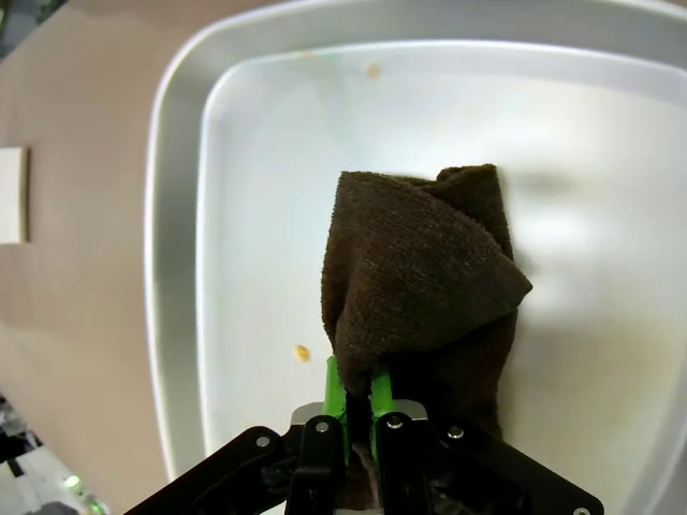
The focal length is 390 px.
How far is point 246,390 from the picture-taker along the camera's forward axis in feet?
0.69

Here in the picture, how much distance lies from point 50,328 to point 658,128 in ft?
1.66

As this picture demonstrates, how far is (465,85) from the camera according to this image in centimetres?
14.4

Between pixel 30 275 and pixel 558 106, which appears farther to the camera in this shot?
pixel 30 275

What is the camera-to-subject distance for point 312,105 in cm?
17.3

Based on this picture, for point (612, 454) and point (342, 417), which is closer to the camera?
point (342, 417)

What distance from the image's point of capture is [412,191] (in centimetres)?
11.9

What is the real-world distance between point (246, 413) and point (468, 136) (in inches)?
7.35

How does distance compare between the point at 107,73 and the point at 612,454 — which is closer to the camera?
the point at 612,454

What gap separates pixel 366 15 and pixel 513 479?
0.17m

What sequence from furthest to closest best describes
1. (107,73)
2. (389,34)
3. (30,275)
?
(30,275) → (107,73) → (389,34)

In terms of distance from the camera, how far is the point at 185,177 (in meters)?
0.20

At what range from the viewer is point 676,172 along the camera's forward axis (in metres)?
0.11

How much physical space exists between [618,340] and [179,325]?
21.9 cm

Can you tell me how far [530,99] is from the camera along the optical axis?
133mm

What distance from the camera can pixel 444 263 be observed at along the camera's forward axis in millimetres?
114

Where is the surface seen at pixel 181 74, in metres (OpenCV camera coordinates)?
(-0.085, -0.099, 0.178)

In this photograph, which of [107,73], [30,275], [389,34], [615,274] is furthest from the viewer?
[30,275]

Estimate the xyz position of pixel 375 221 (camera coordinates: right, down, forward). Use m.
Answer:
(0.010, -0.013, 0.121)

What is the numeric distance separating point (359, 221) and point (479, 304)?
0.05 m

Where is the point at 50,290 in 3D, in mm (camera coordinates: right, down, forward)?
(-298, 27, 320)

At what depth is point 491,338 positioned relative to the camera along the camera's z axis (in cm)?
13.6

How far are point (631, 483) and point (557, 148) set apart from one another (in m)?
0.16
